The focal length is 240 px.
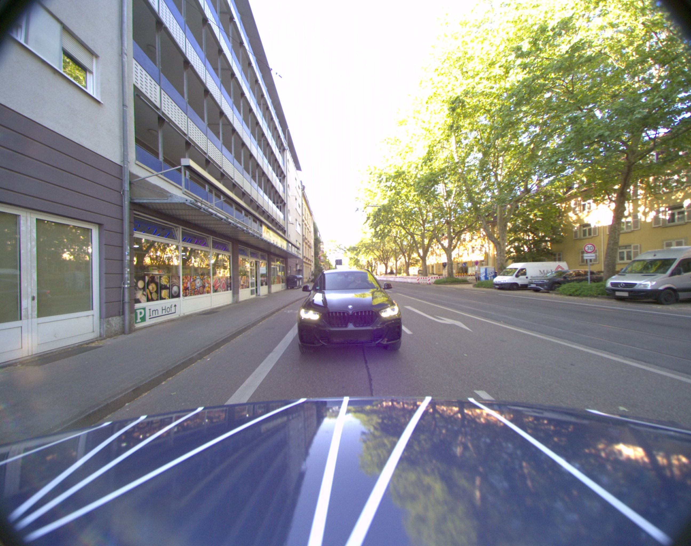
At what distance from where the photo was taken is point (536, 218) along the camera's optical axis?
3107 centimetres

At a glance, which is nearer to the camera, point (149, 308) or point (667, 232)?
point (149, 308)

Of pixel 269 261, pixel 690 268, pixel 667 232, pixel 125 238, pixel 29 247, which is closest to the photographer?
pixel 29 247

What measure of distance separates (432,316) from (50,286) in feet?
32.5

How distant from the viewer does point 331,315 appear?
404cm

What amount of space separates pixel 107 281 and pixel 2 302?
62.4 inches

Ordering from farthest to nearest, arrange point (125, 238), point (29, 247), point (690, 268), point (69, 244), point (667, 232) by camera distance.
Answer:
point (667, 232), point (690, 268), point (125, 238), point (69, 244), point (29, 247)

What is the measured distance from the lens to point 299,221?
33220 mm

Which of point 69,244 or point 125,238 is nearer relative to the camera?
point 69,244

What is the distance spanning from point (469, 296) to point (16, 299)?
59.4 ft

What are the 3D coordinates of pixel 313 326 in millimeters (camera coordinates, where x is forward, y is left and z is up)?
(4291, 589, -897)

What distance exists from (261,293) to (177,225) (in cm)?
917

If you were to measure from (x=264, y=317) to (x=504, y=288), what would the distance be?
2020 cm

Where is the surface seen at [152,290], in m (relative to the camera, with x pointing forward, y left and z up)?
(6.73, 5.39, -0.42)

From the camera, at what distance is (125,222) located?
5711 mm

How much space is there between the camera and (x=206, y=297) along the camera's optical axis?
31.0ft

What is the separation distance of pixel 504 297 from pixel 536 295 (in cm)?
374

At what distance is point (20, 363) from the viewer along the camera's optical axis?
154 inches

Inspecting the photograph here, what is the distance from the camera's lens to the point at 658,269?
36.9ft

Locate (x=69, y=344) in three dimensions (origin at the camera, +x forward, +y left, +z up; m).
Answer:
(4.62, 5.28, -1.31)

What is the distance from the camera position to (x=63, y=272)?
4.58 meters

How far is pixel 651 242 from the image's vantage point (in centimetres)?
2155

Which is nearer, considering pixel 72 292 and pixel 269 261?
pixel 72 292
